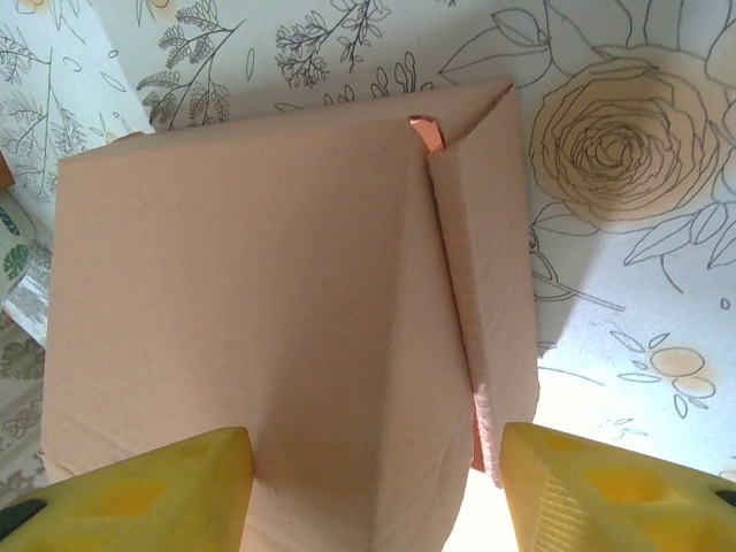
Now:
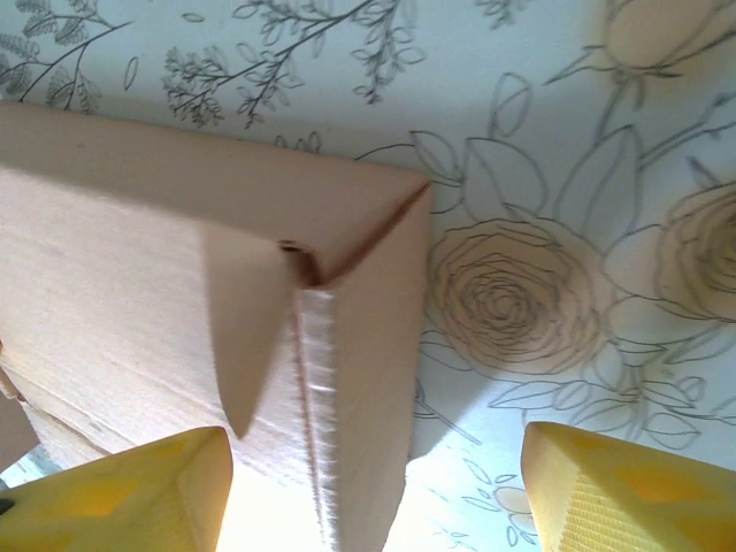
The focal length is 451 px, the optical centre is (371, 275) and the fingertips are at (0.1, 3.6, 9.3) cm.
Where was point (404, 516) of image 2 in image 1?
[562, 416]
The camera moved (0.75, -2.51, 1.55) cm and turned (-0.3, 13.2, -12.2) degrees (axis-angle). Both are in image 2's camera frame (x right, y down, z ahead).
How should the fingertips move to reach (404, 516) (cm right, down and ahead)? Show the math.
In image 1: (562, 416)
Lens distortion: small
Corrected for the turn = (562, 416) rotated by (0.3, -13.2, 12.2) degrees = (418, 430)
Parallax in y = 430 - 516 = -86 px
Pixels from centre = 430 - 275 = 155 px
Depth = (focal length · move down - pixels from centre · move ahead) / parallax = (451 · (-2.51) - 155 · 1.55) / (-86) = (-1132.01 - 240.25) / (-86) = -1372.26 / (-86) = 16.0 cm
Right of the camera = (x - centre x) · depth / focal length = (404 - 371) · 16.0 / 451 = 1.2 cm
Down from the camera = (y - centre y) · depth / focal length = (516 - 275) · 16.0 / 451 = 8.5 cm
From the fingertips = (right, down, depth) - fingertips = (1.2, 8.5, 16.0) - (0.1, 3.6, 9.3) = (1.1, 4.9, 6.7) cm
Is that point where the fingertips would close? no
